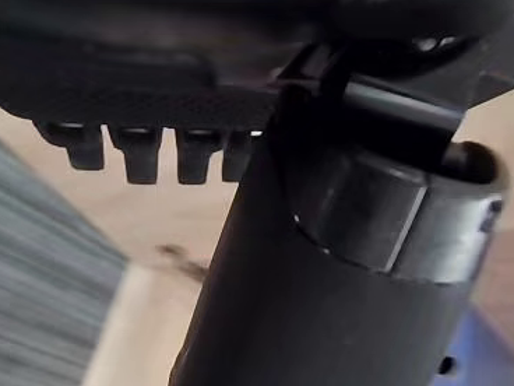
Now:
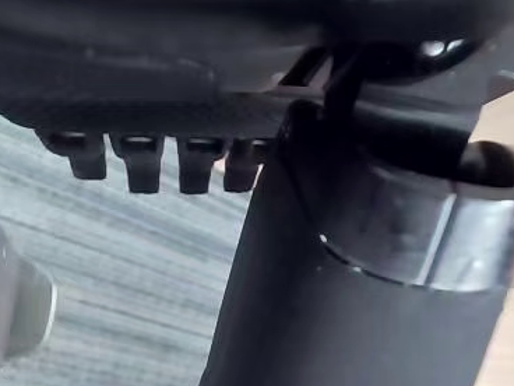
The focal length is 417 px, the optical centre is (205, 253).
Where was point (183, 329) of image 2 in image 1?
[32, 347]
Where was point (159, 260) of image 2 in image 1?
[20, 284]
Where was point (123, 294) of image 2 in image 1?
out of view
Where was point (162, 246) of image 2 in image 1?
[25, 272]
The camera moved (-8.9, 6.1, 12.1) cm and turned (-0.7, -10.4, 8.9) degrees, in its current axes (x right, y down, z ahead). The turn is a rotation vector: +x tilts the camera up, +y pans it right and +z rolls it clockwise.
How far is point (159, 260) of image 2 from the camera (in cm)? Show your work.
Same point in image 1: (20, 284)
Lens distortion: small
Corrected for the turn = (20, 284) rotated by (0.7, 10.4, -8.9) degrees = (111, 298)
Shift in x = 111 − 159 = -48 px
Pixels from centre = 111 − 205 = -94 px
Depth = (focal length × move right − pixels from centre × move ahead) / shift = (417 × (-8.9) − (-94) × 12.1) / (-48) = (-3711.3 − (-1137.4)) / (-48) = -2573.9 / (-48) = 53.6 cm
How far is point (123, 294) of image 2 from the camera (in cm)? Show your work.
Same point in image 1: out of view, so can't triangulate
Estimated depth ≈ 50.7 cm
